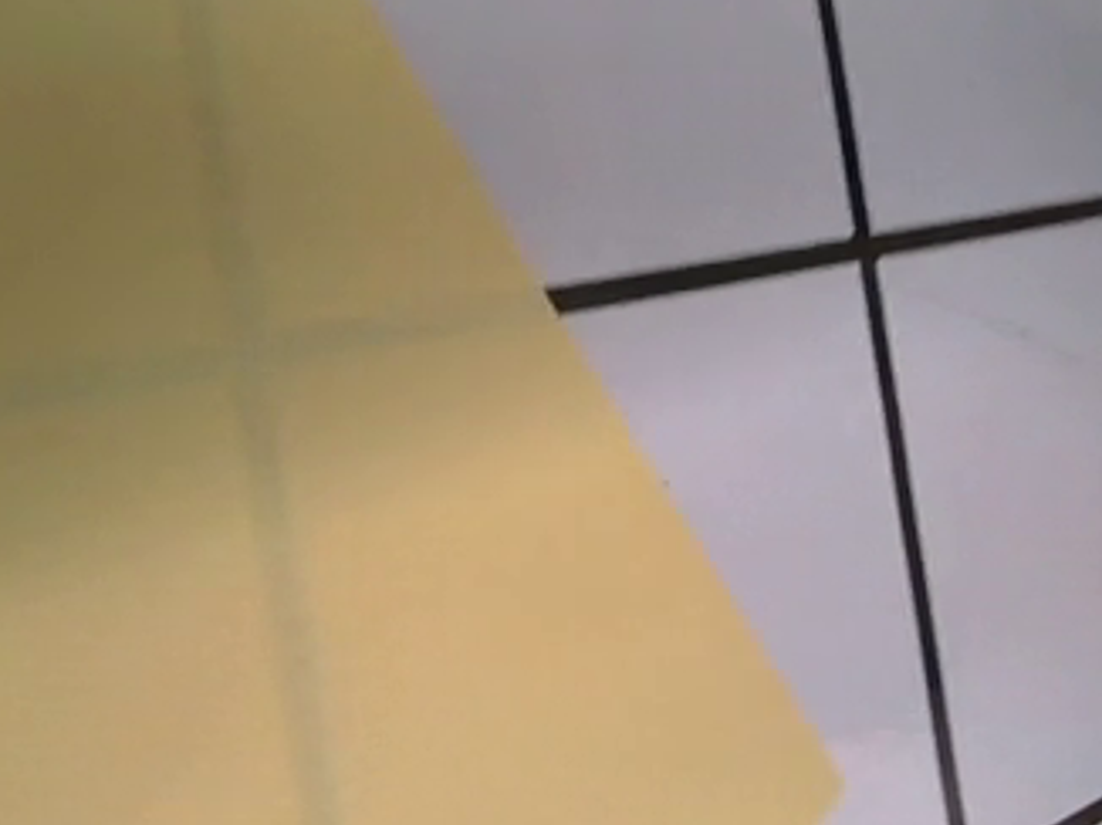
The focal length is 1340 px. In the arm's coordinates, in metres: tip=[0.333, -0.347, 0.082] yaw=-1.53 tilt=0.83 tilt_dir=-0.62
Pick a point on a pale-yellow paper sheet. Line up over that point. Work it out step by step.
Pale-yellow paper sheet: at (15, 302)
Going straight down, the gripper lands at: (242, 630)
Offset right in the image ≈ -0.027 m
Offset up in the image ≈ 0.035 m
Image right, in the arm's axes = (cos(yaw), sin(yaw)) = (cos(-1.53), sin(-1.53)) = (0.041, -0.999)
Image up, in the arm's axes = (-sin(yaw), cos(yaw)) = (0.999, 0.041)
Move = offset right * image right + offset up * image up = -0.027 * (0.041, -0.999) + 0.035 * (0.999, 0.041) = (0.034, 0.028) m
Target = tip + move = (0.333, -0.347) + (0.034, 0.028) = (0.367, -0.319) m
Distance to move = sqrt(0.034^2 + 0.028^2) = 0.044 m
Lined up before moving (within 0.02 m)? 0.044 >= 0.02, so no
